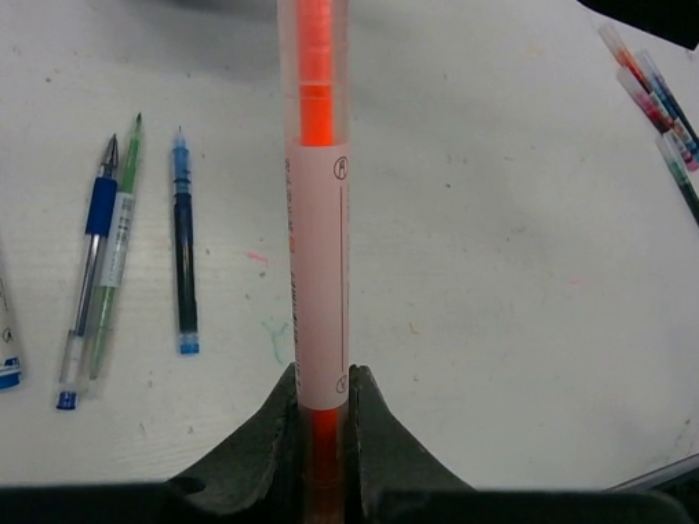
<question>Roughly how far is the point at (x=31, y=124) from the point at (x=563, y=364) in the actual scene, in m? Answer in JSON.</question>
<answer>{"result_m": 0.390}</answer>
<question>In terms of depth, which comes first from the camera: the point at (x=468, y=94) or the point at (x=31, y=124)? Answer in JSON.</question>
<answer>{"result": "point at (x=31, y=124)"}</answer>
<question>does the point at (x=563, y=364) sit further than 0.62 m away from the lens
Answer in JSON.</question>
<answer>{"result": false}</answer>
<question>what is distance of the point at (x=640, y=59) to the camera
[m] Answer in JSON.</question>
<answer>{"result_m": 0.545}</answer>
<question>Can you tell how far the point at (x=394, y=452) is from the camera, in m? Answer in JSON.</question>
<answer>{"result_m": 0.086}</answer>
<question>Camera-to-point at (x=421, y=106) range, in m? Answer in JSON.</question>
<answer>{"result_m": 0.392}</answer>
